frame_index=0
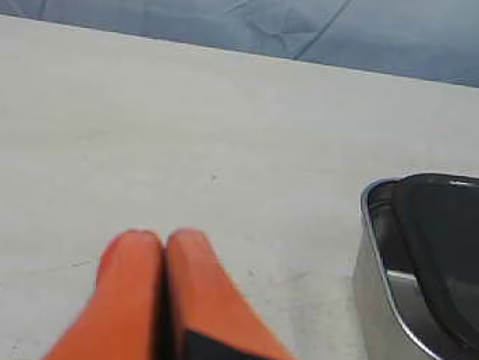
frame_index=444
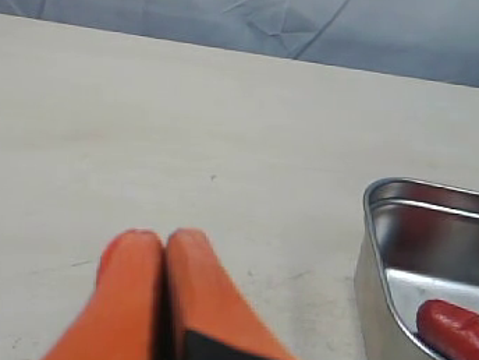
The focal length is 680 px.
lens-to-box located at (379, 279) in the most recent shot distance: 14.4 inches
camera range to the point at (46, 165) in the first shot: 18.2 inches
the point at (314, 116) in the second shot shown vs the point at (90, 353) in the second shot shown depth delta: 21.0 inches
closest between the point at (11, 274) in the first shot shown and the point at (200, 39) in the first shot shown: The point at (11, 274) in the first shot shown
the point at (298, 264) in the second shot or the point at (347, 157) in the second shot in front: The point at (298, 264) in the second shot
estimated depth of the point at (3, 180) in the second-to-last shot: 17.3 inches
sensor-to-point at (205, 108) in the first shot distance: 22.9 inches
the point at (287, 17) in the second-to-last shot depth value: 29.5 inches
